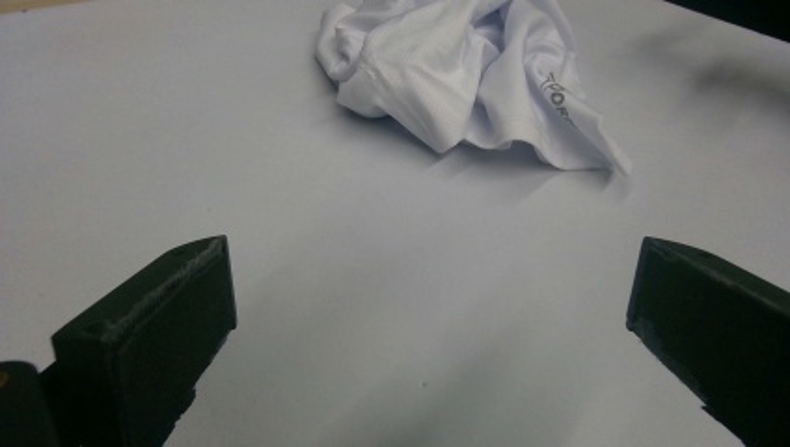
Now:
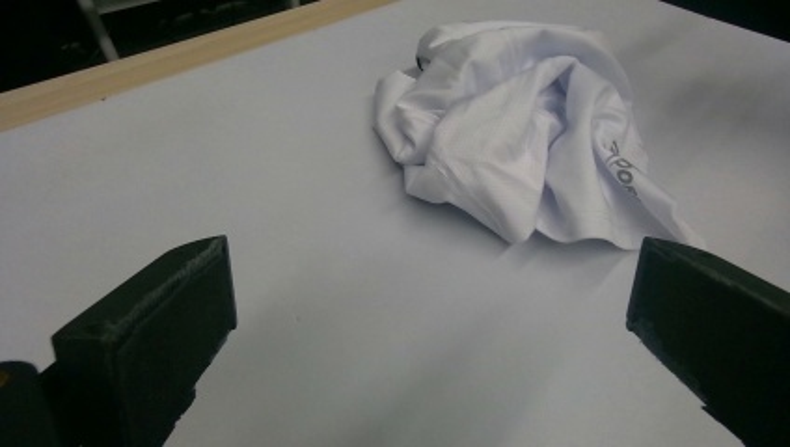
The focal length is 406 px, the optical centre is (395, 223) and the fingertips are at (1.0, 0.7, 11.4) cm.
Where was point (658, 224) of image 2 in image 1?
[588, 145]
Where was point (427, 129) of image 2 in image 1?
[362, 43]
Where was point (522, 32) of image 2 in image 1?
out of view
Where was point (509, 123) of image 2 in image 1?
[441, 33]
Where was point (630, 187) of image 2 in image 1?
[562, 108]
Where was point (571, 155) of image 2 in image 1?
[501, 69]
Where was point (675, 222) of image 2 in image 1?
[601, 136]
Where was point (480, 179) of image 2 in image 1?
[408, 81]
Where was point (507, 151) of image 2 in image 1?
[439, 61]
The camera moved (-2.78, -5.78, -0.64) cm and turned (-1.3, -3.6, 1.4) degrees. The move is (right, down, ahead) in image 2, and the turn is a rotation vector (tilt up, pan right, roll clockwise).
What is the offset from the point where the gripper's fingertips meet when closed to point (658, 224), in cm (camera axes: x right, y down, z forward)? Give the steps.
In image 1: (588, 145)
Lens distortion: small
Corrected for the turn = (588, 145) rotated by (1.3, 3.6, -1.4) degrees = (619, 127)
Disparity in y = 127 - 224 = -97 px
Pixels from centre = 127 - 223 = -96 px
Depth = (focal length * move down - pixels from centre * move ahead) / disparity = (406 * (-5.78) - (-96) * (-0.64)) / (-97) = (-2346.68 - 61.44) / (-97) = -2408.12 / (-97) = 24.8 cm
Right of the camera ≈ 16.3 cm
Down from the camera ≈ 0.0 cm
Offset = (right, down, depth) - fingertips = (16.3, 0.0, 24.8) - (1.0, 0.7, 11.4) = (15.3, -0.7, 13.4) cm
Would closing now pinch that exact spot? no
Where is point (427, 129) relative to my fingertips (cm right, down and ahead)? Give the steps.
In image 1: (362, 43)
Lens distortion: small
Corrected for the turn = (362, 43) rotated by (1.3, 3.6, -1.4) degrees = (383, 33)
Disparity in y = 33 - 129 = -96 px
Pixels from centre = 33 - 223 = -190 px
Depth = (focal length * move down - pixels from centre * move ahead) / disparity = (406 * (-5.78) - (-190) * (-0.64)) / (-96) = (-2346.68 - 121.6) / (-96) = -2468.28 / (-96) = 25.7 cm
Right of the camera = (x - centre x) * depth / focal length = (427 - 395) * 25.7 / 406 = 2.0 cm
Down from the camera = (y - centre y) * depth / focal length = (129 - 223) * 25.7 / 406 = -6.0 cm
Offset = (right, down, depth) - fingertips = (2.0, -6.0, 25.7) - (1.0, 0.7, 11.4) = (1.0, -6.7, 14.3) cm
Would closing now pinch that exact spot? no
